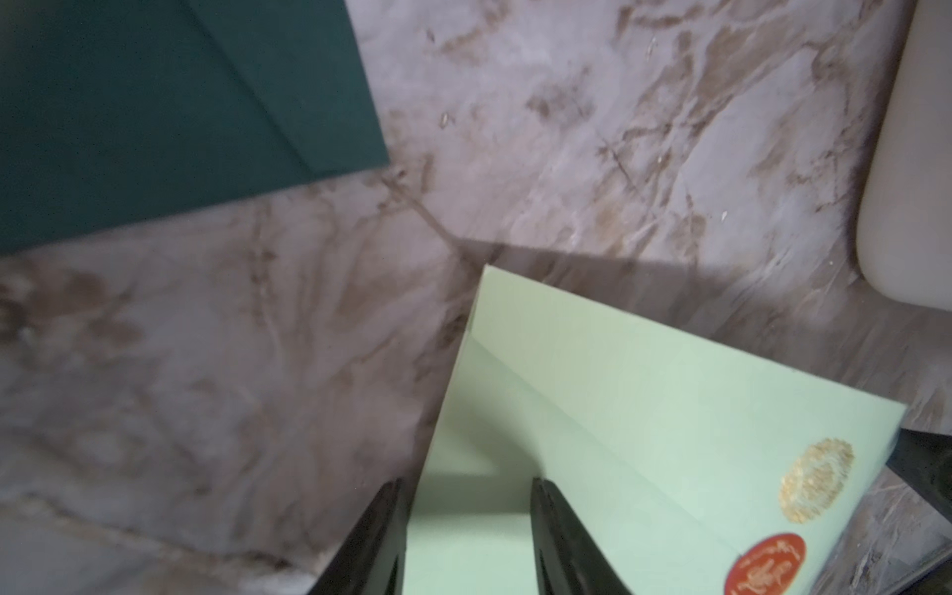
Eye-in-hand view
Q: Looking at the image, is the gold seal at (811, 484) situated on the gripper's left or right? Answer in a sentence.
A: Relative to the end effector, the gold seal at (811, 484) falls on the right.
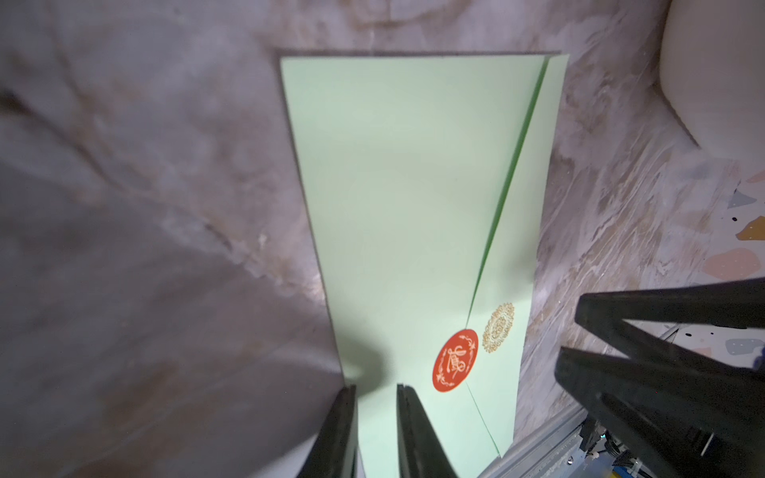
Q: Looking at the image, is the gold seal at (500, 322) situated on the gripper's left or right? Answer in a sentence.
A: Relative to the end effector, the gold seal at (500, 322) falls on the right.
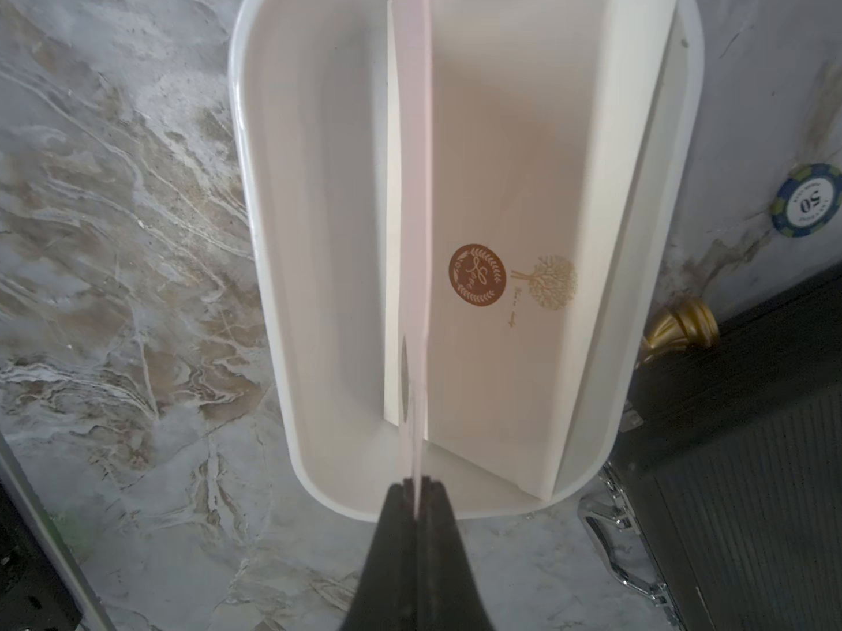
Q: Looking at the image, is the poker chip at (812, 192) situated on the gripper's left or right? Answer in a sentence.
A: Relative to the end effector, the poker chip at (812, 192) falls on the right.
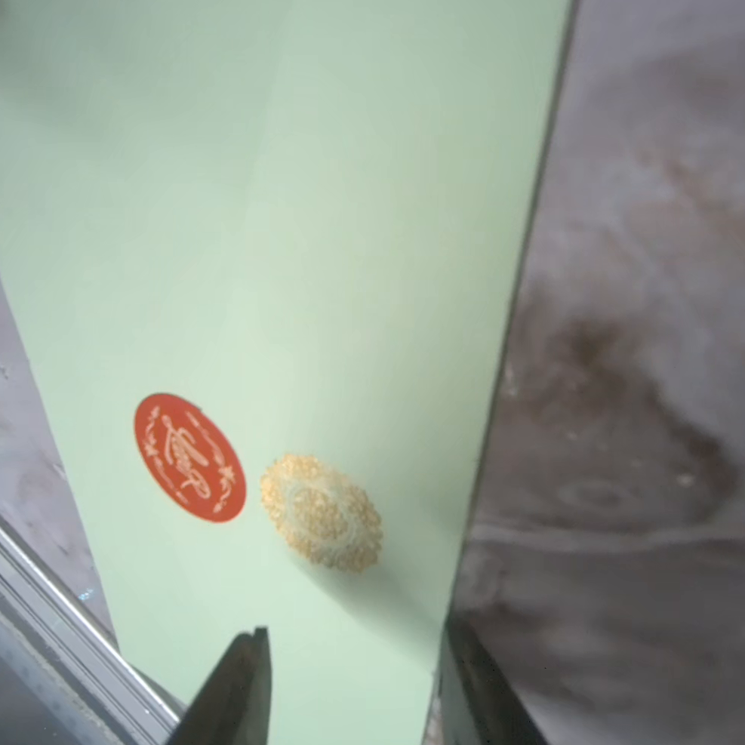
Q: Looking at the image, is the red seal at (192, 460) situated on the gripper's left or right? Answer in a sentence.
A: Relative to the end effector, the red seal at (192, 460) falls on the left.
